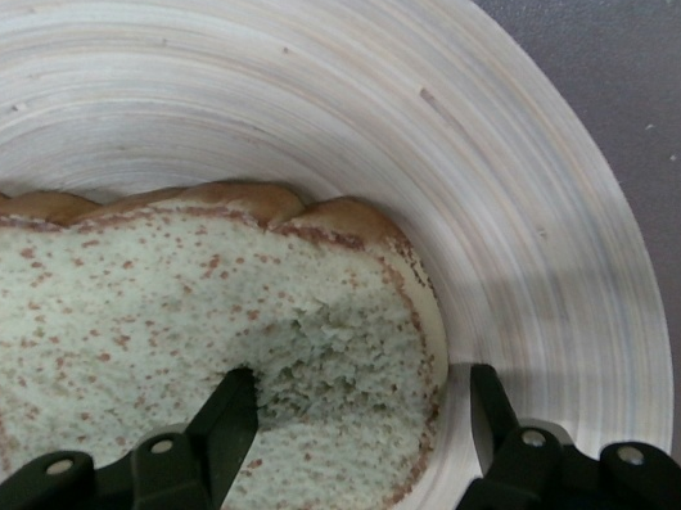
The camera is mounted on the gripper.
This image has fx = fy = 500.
[request] If a rail moved the gripper sideways until it reached the bread at (122, 307), would it carry the gripper right or left in the camera image?
[reply] left
[request] To get the plate at (176, 40) out of the picture by the longest sideways route, do I slide it left or right?
[reply] right
